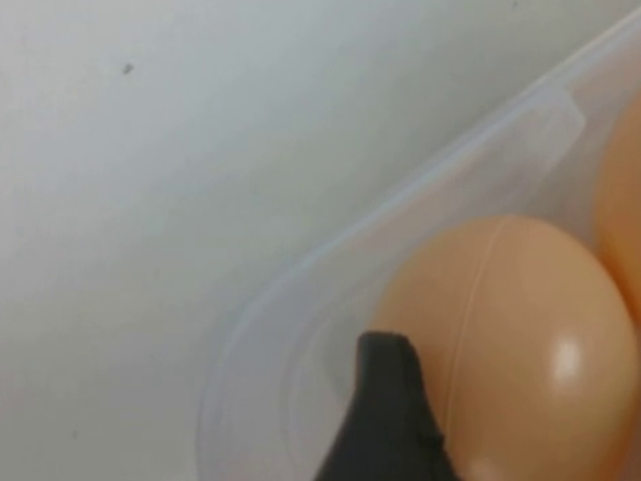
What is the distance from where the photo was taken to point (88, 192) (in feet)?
0.631

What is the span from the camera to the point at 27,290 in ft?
0.627

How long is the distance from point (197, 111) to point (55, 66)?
0.039 meters

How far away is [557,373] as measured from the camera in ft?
0.406

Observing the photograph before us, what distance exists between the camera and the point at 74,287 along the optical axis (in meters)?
0.190

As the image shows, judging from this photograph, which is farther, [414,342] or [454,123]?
[454,123]

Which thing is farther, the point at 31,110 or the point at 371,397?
the point at 31,110

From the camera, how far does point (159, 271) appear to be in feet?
0.613

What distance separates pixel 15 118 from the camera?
19.8 cm

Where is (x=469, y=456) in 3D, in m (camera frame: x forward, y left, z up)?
(0.125, -0.022, -0.033)

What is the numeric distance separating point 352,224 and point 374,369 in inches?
3.26

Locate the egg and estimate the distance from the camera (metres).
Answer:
(519, 363), 0.125 metres

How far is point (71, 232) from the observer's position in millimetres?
192

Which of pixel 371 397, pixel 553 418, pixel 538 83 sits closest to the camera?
pixel 371 397

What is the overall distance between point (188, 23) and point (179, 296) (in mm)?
66

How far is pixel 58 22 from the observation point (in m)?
0.200

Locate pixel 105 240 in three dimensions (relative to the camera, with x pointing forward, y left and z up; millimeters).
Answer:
(190, 51, 0)

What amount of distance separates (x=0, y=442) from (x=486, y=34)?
144mm
